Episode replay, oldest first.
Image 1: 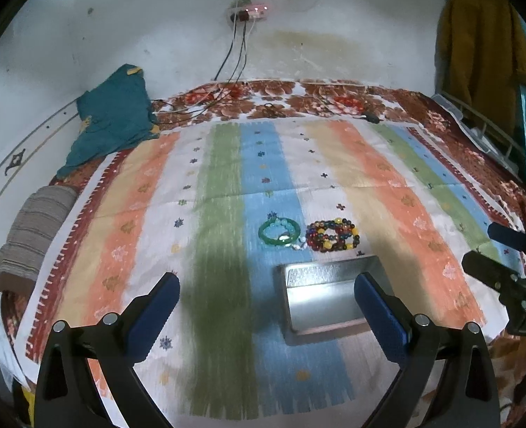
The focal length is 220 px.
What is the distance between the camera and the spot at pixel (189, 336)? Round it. 25 centimetres
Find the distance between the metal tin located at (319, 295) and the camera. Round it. 30 centimetres
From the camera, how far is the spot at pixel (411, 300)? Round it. 27 centimetres
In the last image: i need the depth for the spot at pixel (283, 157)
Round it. 56 centimetres
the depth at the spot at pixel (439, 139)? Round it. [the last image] 70 centimetres
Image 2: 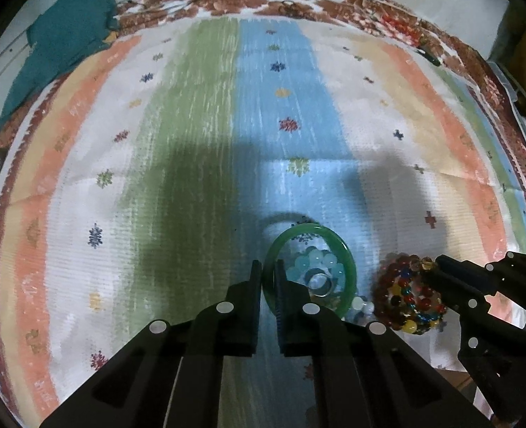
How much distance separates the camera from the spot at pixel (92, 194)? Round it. 16 centimetres
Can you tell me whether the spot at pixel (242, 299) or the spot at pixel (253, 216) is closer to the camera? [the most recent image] the spot at pixel (242, 299)
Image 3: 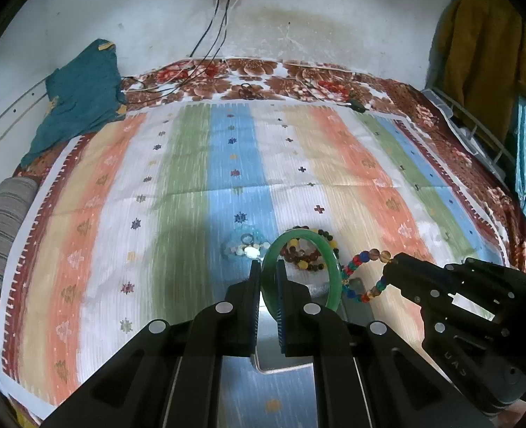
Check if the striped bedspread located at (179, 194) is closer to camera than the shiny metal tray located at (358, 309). no
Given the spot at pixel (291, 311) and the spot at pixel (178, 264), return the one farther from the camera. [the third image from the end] the spot at pixel (178, 264)
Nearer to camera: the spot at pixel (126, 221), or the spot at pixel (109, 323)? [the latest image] the spot at pixel (109, 323)
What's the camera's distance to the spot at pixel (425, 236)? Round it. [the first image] 36 centimetres
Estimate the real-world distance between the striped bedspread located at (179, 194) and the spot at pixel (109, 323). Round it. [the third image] 26 centimetres
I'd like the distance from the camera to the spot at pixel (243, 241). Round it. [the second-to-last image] 16 centimetres
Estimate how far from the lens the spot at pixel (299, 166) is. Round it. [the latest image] 46 centimetres
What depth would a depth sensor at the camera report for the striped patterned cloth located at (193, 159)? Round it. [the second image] 19 centimetres
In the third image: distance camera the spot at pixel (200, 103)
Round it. 62 centimetres
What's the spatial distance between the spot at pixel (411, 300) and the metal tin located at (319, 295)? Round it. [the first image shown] 16 centimetres
